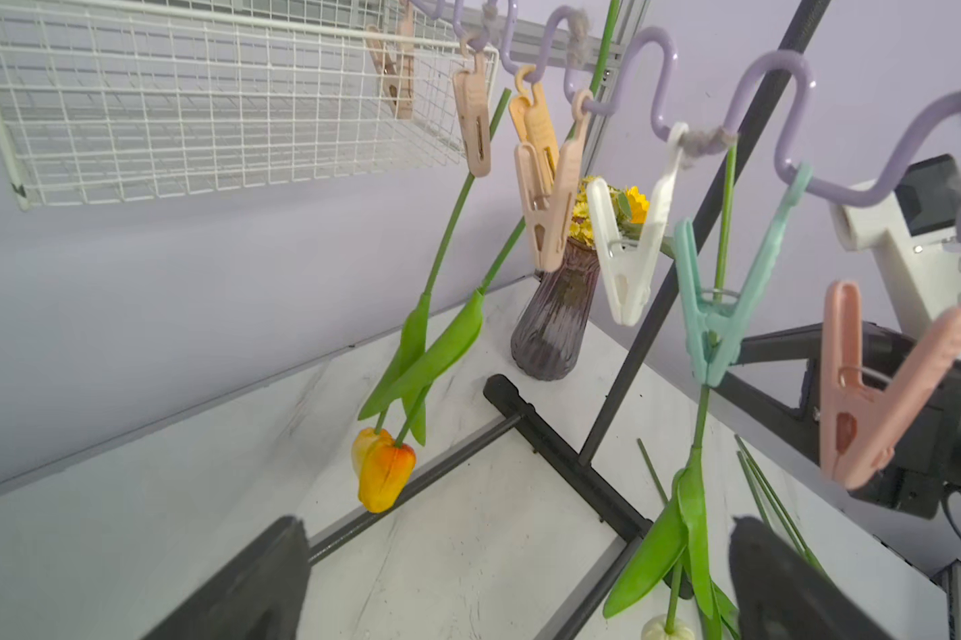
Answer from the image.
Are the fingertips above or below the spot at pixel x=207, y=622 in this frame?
above
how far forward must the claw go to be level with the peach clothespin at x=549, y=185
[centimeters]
14.5
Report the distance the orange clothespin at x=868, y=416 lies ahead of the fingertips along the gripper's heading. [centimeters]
5.0
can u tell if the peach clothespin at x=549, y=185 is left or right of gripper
right
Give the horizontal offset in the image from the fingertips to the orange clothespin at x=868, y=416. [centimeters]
right by 11.1
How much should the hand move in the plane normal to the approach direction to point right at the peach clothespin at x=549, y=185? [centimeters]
right by 1.2 and up by 3.2
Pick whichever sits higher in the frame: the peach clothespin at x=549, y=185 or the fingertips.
the peach clothespin at x=549, y=185
